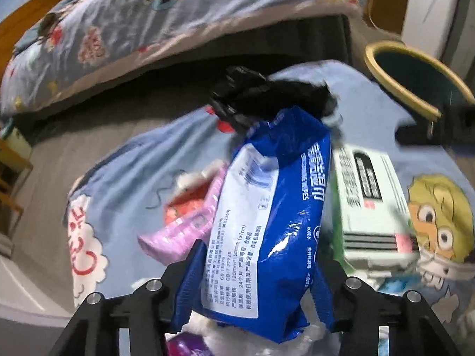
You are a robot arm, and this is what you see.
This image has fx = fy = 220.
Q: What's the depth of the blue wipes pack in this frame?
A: approximately 10.5 cm
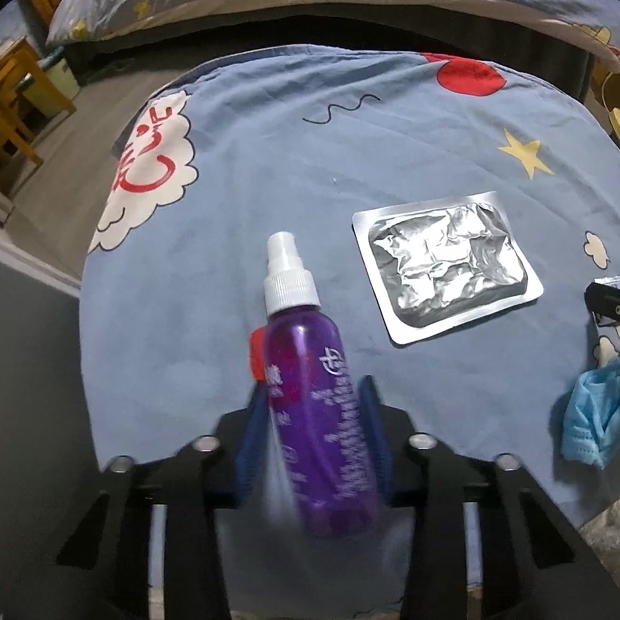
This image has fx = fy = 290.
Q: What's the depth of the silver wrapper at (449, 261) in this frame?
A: approximately 13.5 cm
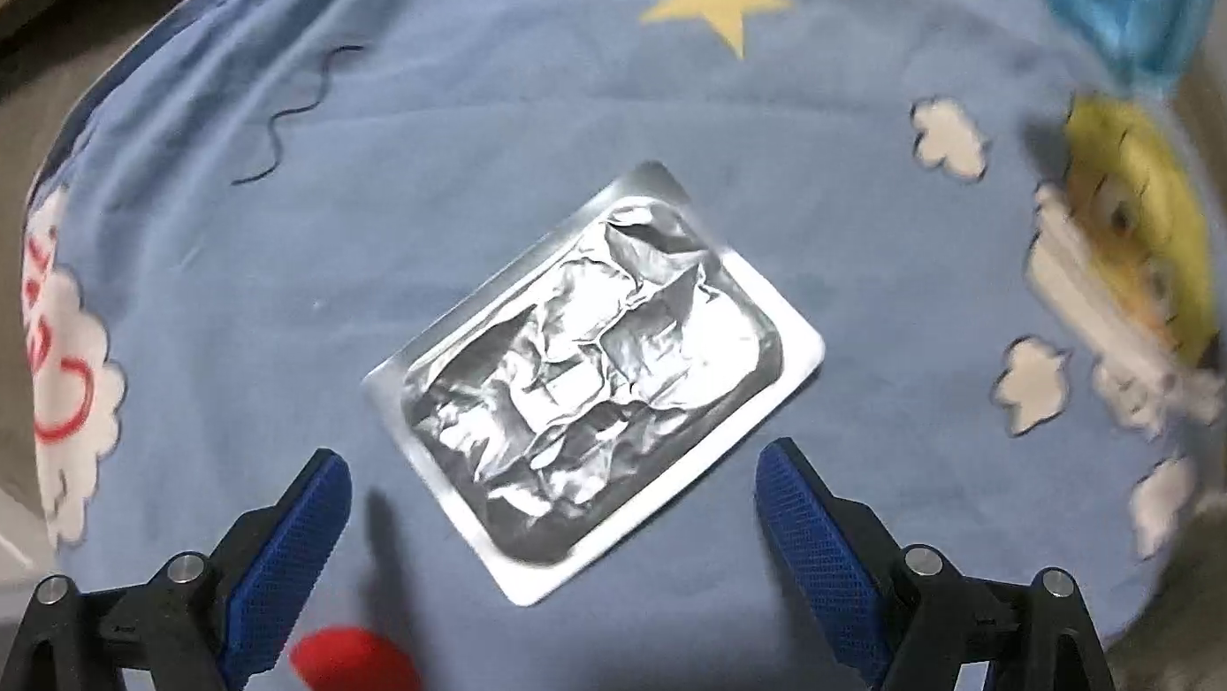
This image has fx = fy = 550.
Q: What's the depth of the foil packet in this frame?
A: approximately 12.5 cm
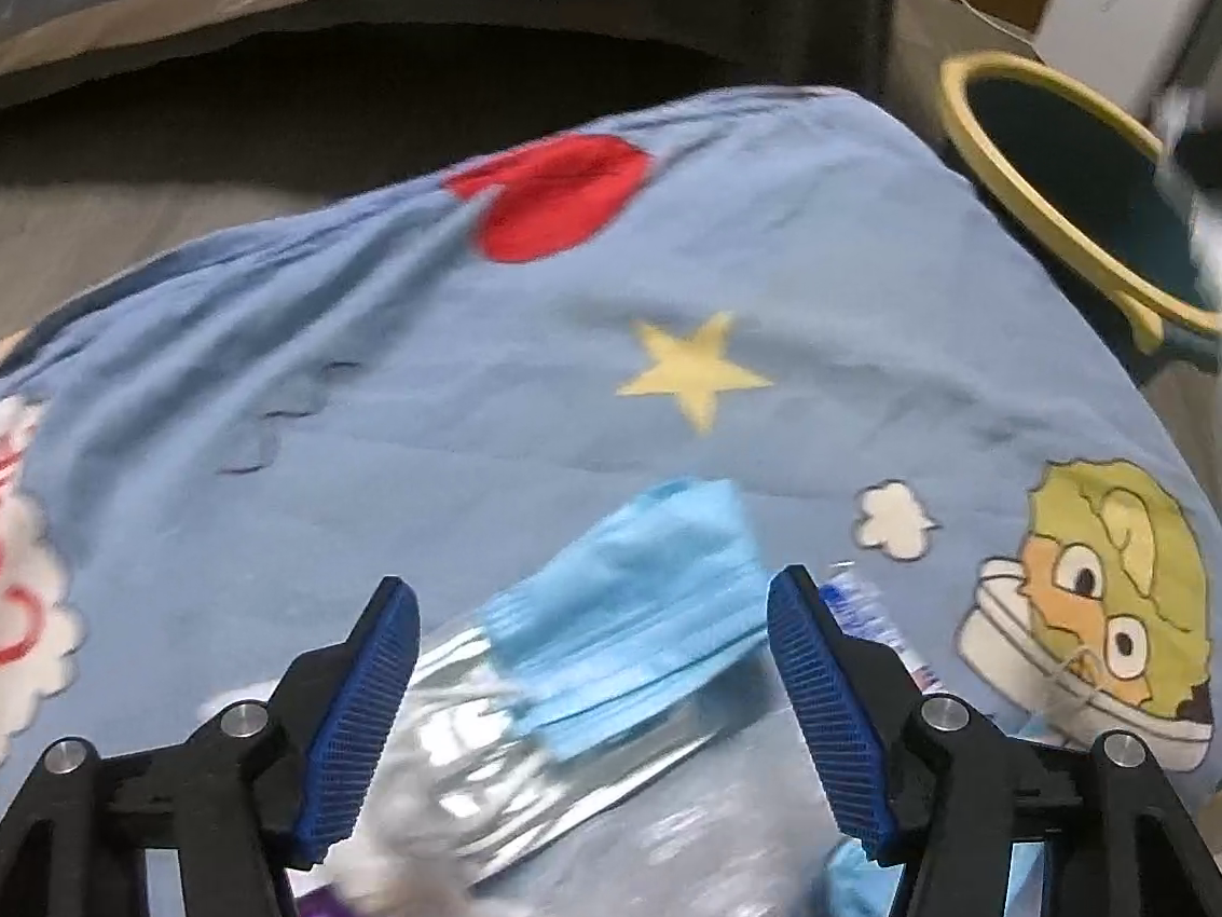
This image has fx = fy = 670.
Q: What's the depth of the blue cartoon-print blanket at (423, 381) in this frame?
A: approximately 22.9 cm
